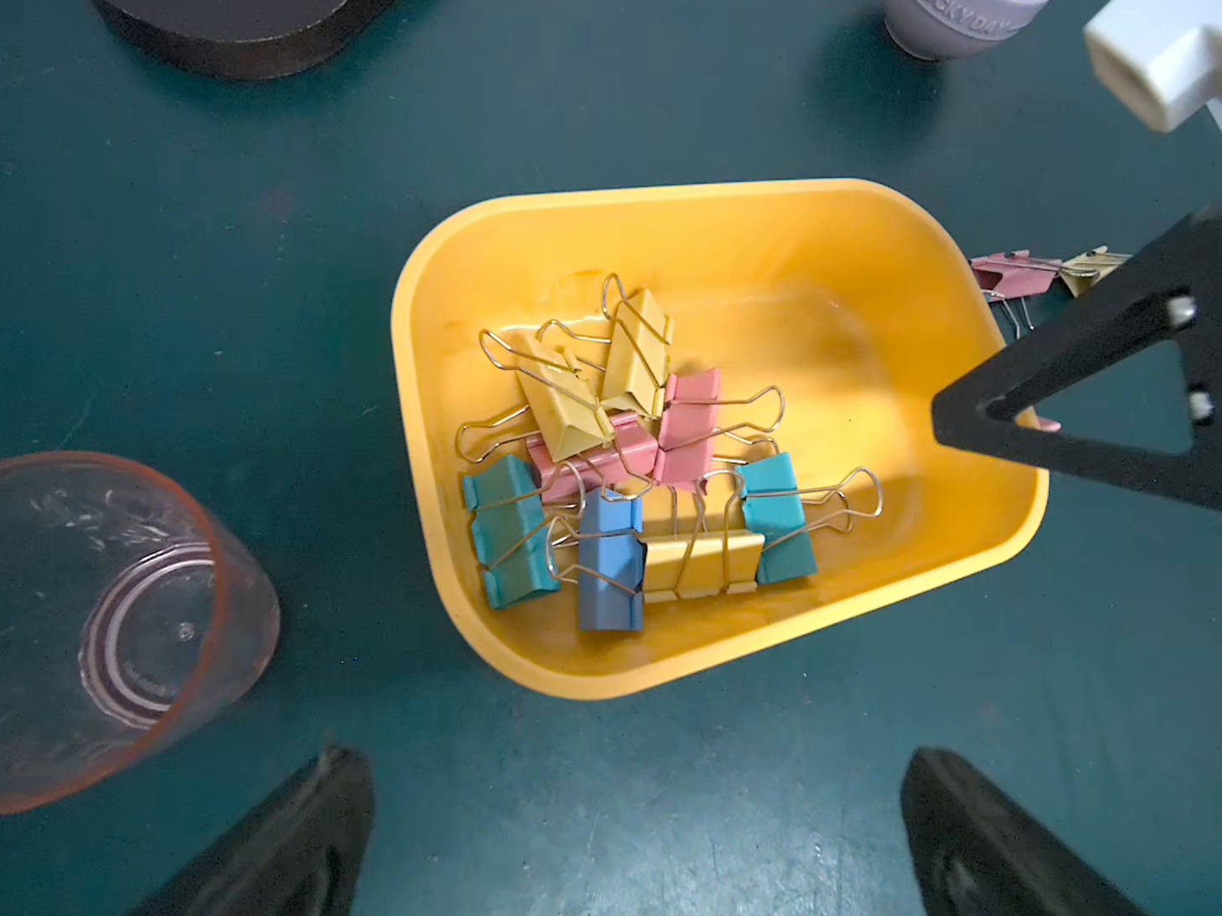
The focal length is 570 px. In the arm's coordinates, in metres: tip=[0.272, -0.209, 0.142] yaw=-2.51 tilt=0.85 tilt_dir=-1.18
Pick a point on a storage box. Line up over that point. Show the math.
Storage box: at (801, 257)
Spot straight below the gripper: (546, 723)
Error right in the image ≈ 0.108 m
Error up in the image ≈ 0.196 m
Image right, in the arm's axes = (cos(yaw), sin(yaw)) = (cos(-2.51), sin(-2.51)) = (-0.807, -0.590)
Image up, in the arm's axes = (-sin(yaw), cos(yaw)) = (0.590, -0.807)
Move = error right × image right + error up × image up = 0.108 × (-0.807, -0.590) + 0.196 × (0.590, -0.807) = (0.028, -0.222) m
Goal = tip + move = (0.272, -0.209) + (0.028, -0.222) = (0.300, -0.431) m
Length of the move = √(0.028² + (-0.222)²) = 0.224 m
Lined up before the move (within 0.02 m)? 0.224 ≥ 0.02, so no
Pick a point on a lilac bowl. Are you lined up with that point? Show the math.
Lilac bowl: at (970, 3)
Spot straight below the gripper: (546, 723)
Error right in the image ≈ 0.224 m
Error up in the image ≈ 0.367 m
Image right, in the arm's axes = (cos(yaw), sin(yaw)) = (cos(-2.51), sin(-2.51)) = (-0.807, -0.590)
Image up, in the arm's axes = (-sin(yaw), cos(yaw)) = (0.590, -0.807)
Move = error right × image right + error up × image up = 0.224 × (-0.807, -0.590) + 0.367 × (0.590, -0.807) = (0.036, -0.428) m
Goal = tip + move = (0.272, -0.209) + (0.036, -0.428) = (0.308, -0.637) m
Length of the move = √(0.036² + (-0.428)²) = 0.430 m
Lined up (within 0.02 m)? 0.430 ≥ 0.02, so no
